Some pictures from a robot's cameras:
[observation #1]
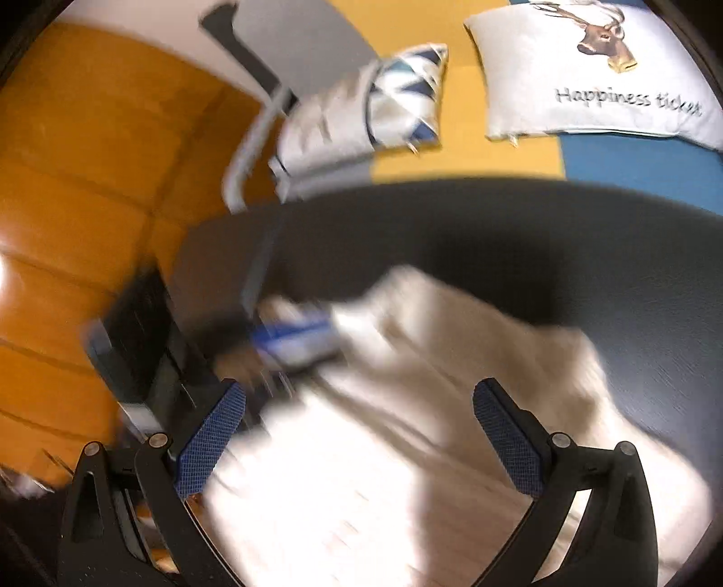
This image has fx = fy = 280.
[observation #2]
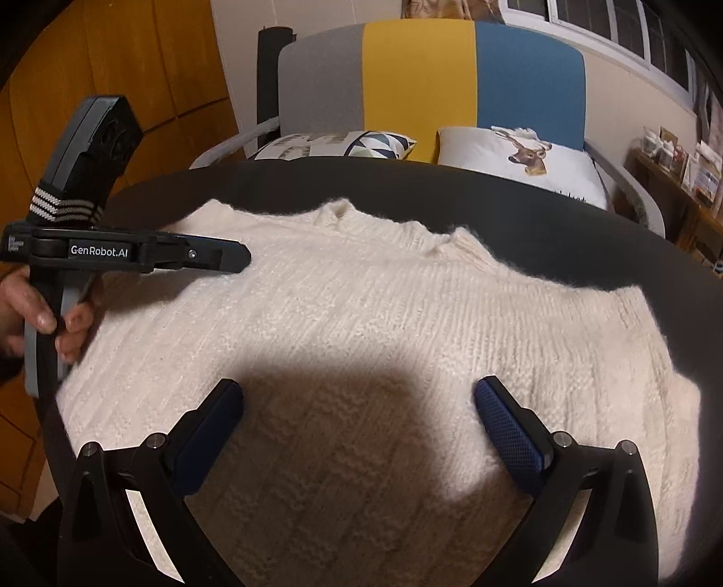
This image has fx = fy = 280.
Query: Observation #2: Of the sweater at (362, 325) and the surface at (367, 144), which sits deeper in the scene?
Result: the surface at (367, 144)
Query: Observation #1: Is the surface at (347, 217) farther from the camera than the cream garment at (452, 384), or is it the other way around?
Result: the surface at (347, 217)
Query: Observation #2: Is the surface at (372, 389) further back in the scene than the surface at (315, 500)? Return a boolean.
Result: true
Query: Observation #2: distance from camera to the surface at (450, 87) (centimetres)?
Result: 64.4 centimetres
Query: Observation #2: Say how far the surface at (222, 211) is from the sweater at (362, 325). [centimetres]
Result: 19.3 centimetres
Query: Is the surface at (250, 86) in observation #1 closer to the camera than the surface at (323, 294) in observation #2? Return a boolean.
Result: false
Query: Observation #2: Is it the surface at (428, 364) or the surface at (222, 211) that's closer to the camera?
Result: the surface at (428, 364)
